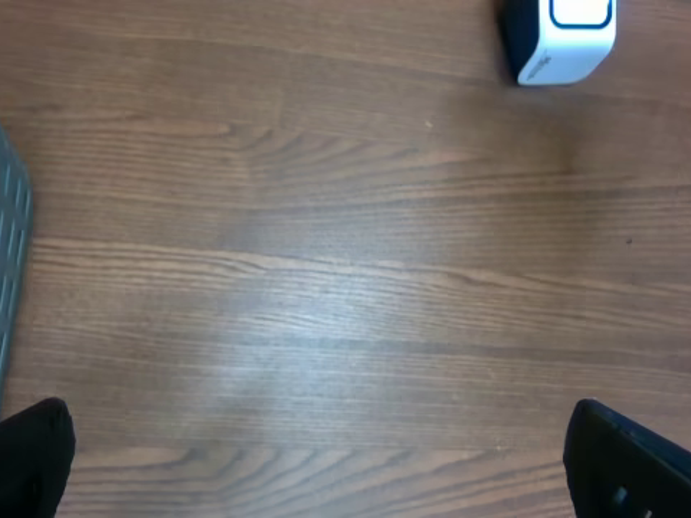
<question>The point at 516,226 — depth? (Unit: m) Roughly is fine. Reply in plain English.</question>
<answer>Measured from the camera, the point at 516,226 is 0.48 meters away.</answer>
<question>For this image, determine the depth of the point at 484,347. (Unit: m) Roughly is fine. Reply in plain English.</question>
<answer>The point at 484,347 has a depth from the camera of 0.44 meters.</answer>
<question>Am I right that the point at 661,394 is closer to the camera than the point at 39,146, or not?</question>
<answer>No.</answer>
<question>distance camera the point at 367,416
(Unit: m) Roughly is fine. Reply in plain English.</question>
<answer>The z-distance from the camera to the point at 367,416 is 0.40 meters.</answer>
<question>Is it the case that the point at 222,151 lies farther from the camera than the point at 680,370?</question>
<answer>No.</answer>
